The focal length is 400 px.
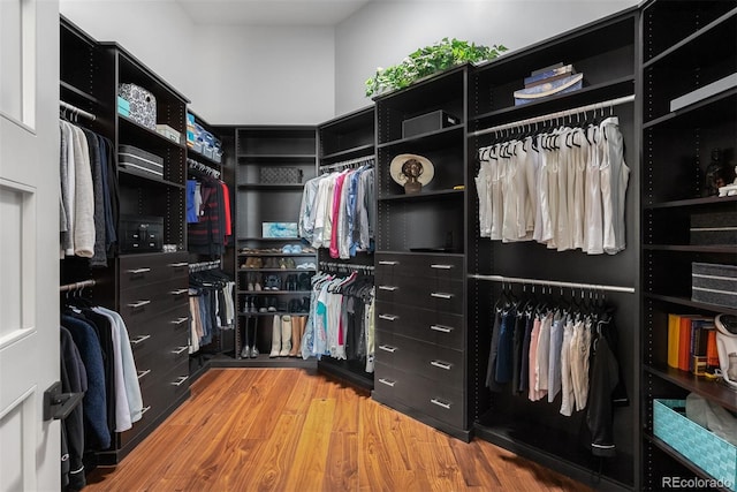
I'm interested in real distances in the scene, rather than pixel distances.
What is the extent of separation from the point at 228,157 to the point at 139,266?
6.45 ft

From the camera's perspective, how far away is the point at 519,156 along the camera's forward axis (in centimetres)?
227

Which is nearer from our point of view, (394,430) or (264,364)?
(394,430)

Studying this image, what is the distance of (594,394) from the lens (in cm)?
194

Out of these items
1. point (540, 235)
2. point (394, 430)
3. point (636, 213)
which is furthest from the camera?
point (394, 430)

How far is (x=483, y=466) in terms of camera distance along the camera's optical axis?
86.7 inches

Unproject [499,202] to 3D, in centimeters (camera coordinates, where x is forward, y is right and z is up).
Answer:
(235, 77, 26)

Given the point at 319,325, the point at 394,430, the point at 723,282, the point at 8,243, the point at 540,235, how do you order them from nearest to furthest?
1. the point at 8,243
2. the point at 723,282
3. the point at 540,235
4. the point at 394,430
5. the point at 319,325

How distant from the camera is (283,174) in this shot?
13.2 ft

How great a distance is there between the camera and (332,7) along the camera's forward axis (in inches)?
153

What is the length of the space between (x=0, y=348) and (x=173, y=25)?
13.0 ft

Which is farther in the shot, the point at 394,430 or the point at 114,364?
the point at 394,430

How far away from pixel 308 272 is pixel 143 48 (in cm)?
235

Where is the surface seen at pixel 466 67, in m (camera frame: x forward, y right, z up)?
(2.46, 0.60, 1.09)

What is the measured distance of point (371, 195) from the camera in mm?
3236

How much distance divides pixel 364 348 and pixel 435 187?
1.40 meters

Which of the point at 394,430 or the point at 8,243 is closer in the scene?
the point at 8,243

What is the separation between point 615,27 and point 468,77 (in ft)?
2.57

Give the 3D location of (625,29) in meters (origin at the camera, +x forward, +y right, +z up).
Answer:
(2.00, 1.28, 1.08)

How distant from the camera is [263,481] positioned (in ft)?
6.69

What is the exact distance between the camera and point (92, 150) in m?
2.04

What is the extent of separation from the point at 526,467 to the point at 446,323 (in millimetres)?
882

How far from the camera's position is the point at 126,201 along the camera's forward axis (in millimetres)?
2826
